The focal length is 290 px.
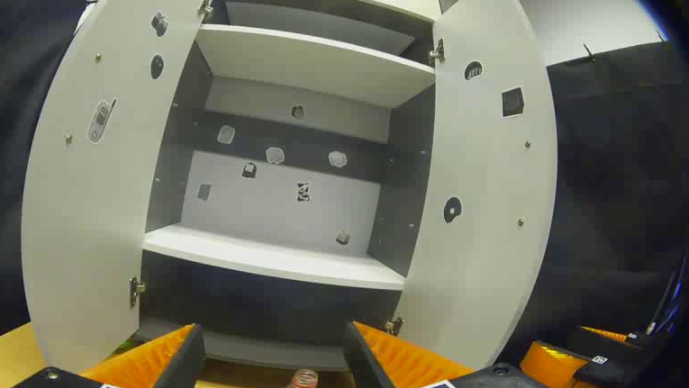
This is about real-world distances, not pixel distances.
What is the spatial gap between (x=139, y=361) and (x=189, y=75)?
56.2 centimetres

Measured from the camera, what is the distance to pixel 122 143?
0.857 ft

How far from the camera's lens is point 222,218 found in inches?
25.79

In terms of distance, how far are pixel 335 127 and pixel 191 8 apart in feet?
1.573

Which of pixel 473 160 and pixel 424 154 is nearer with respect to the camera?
pixel 473 160

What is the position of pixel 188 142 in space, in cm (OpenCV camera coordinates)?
(-35.0, -13.6, 57.8)

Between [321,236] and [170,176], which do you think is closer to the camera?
[170,176]

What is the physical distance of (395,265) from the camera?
1.867ft

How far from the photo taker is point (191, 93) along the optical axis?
506 millimetres

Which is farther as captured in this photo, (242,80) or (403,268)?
(242,80)

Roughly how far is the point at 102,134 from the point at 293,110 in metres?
0.532

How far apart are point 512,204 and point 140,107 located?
18.76 inches

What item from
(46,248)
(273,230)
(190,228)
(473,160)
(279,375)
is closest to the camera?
(46,248)

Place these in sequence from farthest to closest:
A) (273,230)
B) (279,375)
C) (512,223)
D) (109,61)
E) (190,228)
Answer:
(273,230)
(190,228)
(279,375)
(512,223)
(109,61)

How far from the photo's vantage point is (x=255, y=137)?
0.677 m

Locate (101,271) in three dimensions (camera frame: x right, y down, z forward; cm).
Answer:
(-28.5, 11.1, 24.4)

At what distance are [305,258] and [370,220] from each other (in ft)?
0.849

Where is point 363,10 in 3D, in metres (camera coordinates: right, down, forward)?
(0.069, -0.446, 0.508)

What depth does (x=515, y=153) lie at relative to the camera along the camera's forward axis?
305 millimetres

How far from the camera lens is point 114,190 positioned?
0.262 metres

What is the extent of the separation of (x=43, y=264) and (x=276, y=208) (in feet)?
1.838

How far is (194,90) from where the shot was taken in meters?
0.516

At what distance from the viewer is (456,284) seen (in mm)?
358
